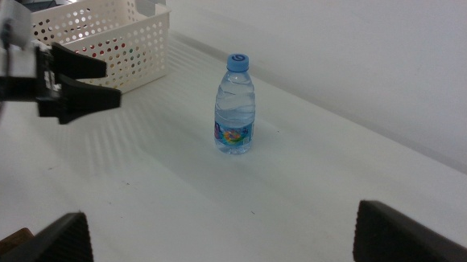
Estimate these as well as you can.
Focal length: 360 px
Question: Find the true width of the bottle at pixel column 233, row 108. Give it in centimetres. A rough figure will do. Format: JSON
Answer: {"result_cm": 6}

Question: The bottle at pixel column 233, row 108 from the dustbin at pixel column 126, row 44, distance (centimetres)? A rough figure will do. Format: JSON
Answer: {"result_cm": 28}

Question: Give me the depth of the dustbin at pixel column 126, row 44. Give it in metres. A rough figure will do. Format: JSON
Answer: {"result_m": 0.70}

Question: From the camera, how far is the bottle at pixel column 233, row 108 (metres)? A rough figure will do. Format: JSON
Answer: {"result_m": 0.55}

